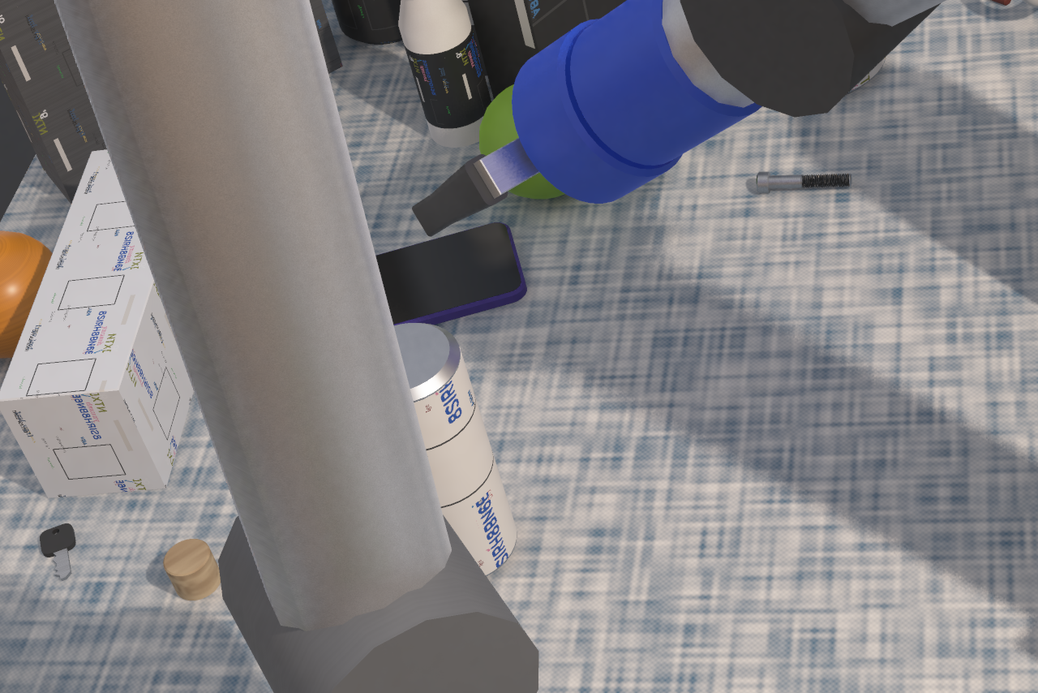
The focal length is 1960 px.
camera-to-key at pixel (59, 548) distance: 1.039 metres.
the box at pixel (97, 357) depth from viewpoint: 1.030 metres.
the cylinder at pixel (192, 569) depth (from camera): 0.983 metres.
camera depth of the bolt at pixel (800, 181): 1.123 metres.
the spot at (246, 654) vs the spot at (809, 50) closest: The spot at (809, 50).
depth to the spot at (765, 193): 1.135 metres.
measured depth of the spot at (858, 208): 1.109 metres.
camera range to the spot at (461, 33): 1.181 metres.
